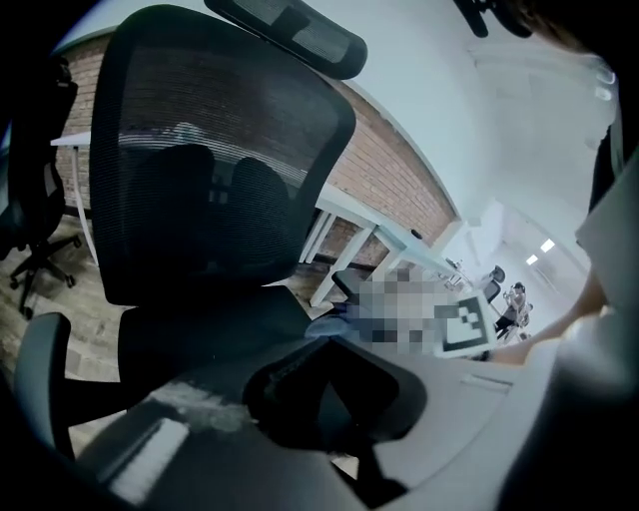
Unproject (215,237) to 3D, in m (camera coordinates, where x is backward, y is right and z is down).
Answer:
(-0.248, -0.209, -0.052)

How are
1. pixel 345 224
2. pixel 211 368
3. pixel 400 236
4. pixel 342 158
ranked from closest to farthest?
1. pixel 211 368
2. pixel 400 236
3. pixel 342 158
4. pixel 345 224

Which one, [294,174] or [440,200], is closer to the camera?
[294,174]

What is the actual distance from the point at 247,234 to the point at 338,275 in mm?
229

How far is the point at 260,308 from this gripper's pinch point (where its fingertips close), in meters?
0.340

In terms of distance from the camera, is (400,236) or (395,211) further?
(395,211)

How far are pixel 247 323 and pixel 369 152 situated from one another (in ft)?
4.262

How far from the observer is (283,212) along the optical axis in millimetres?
325

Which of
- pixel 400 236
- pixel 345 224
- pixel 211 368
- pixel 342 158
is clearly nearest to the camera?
pixel 211 368

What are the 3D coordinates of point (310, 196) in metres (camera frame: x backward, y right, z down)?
(-0.347, -0.035, -0.166)

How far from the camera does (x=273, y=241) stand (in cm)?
34.8

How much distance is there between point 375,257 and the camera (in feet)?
6.134

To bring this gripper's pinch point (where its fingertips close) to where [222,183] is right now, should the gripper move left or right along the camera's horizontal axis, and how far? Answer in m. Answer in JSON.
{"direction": "left", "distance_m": 0.182}

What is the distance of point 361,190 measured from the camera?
117.3 cm

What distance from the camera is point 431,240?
204.0 centimetres

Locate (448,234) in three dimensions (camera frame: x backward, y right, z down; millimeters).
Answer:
(-1938, 1945, -471)

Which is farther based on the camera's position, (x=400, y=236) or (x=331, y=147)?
(x=400, y=236)

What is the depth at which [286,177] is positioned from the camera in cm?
28.5

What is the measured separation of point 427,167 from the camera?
109.4 centimetres

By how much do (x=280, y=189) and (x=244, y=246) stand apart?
0.477ft

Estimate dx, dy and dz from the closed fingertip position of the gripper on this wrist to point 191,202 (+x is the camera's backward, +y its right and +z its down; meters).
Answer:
(-0.079, -0.227, -0.155)

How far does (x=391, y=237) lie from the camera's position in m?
0.661

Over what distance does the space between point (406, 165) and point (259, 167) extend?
1.415m

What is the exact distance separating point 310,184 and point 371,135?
1.004m

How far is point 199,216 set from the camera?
0.683ft

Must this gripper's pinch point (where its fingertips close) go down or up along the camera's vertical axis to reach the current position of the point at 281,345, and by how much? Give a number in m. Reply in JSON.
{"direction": "down", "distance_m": 0.143}

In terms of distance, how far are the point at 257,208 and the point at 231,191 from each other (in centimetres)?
6.2
